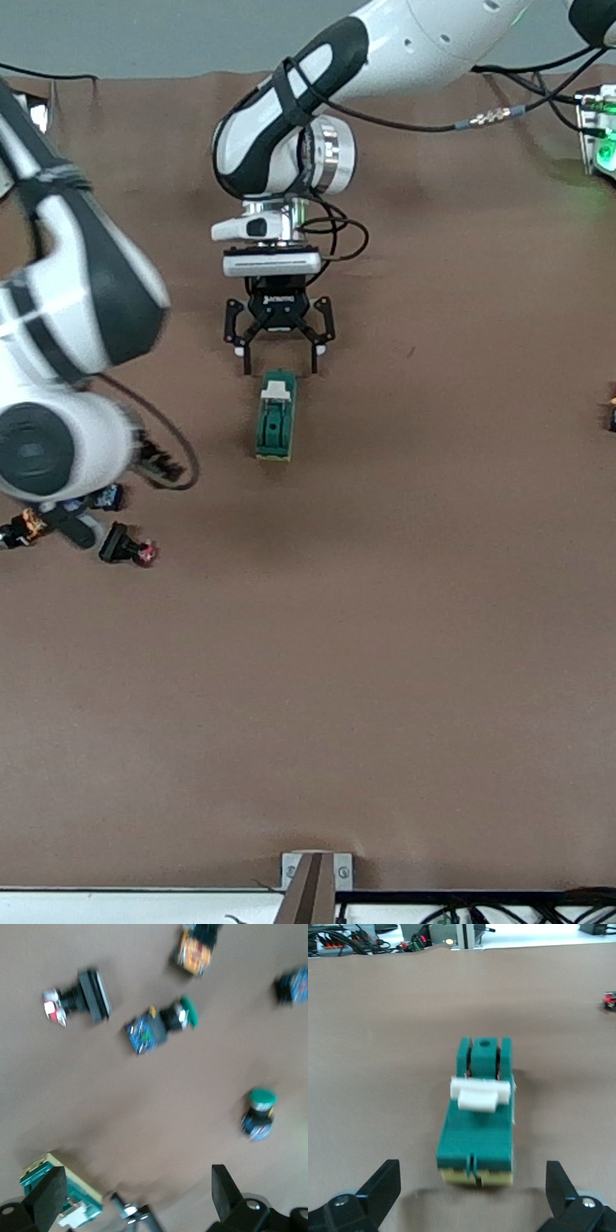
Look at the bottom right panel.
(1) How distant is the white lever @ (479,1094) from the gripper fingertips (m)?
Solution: Roughly 0.054 metres.
